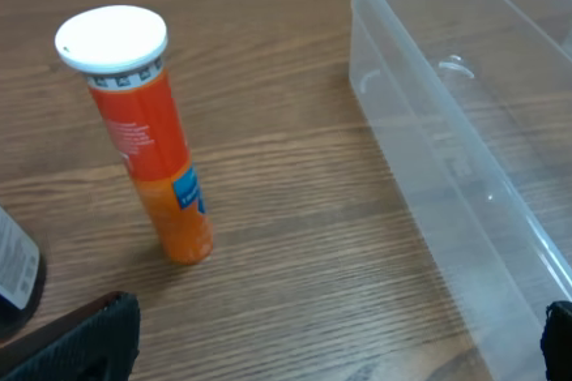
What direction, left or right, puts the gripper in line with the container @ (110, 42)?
Left, judging by the image.

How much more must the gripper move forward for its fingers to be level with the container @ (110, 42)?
Something like 0.066 m.

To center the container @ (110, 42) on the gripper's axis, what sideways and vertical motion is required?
Shift 0.072 m to the left and 0.049 m up.

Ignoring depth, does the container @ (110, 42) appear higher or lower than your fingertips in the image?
In the image, the container @ (110, 42) appears higher than the fingertips.

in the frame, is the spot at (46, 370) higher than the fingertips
No.

